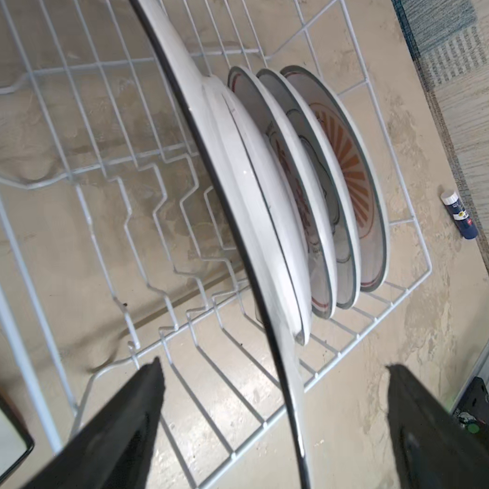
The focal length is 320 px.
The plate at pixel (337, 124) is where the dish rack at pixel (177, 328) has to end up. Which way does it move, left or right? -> right
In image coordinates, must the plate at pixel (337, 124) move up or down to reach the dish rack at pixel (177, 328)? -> down
